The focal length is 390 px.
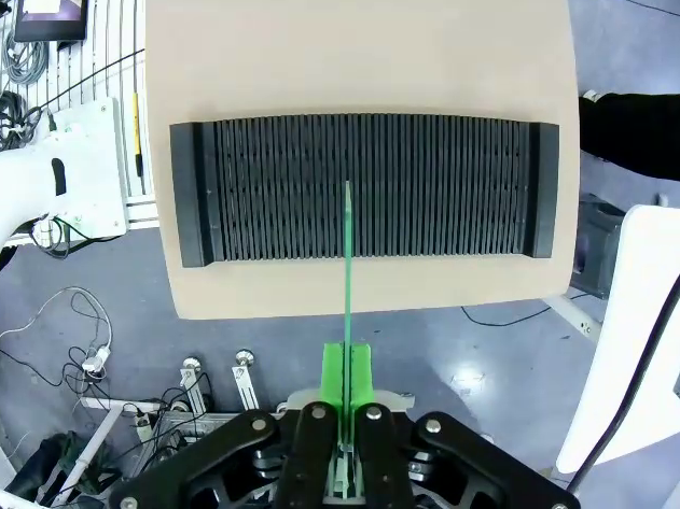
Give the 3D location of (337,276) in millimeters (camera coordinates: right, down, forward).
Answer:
(-3, 29, 513)

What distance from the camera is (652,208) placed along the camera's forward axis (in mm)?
510

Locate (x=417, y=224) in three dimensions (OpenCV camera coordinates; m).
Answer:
(0.098, -0.038, 0.481)

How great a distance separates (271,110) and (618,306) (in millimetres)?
649

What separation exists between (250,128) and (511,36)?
14.56 inches

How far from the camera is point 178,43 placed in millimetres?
424

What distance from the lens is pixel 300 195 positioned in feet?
1.525

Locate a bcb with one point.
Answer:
(348, 264)

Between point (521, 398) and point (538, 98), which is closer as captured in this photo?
point (538, 98)

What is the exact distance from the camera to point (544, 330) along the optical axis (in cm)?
158.9

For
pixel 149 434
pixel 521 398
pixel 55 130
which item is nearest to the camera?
pixel 55 130

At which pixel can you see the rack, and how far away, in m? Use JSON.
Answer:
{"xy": [263, 188], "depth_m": 0.465}

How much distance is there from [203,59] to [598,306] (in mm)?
1801

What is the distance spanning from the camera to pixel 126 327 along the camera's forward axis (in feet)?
5.058

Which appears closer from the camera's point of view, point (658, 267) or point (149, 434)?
point (658, 267)

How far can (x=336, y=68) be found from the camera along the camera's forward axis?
0.443 metres

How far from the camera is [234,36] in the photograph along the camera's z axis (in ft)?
1.398

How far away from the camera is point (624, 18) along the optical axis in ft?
3.765

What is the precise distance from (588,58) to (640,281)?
3.924ft
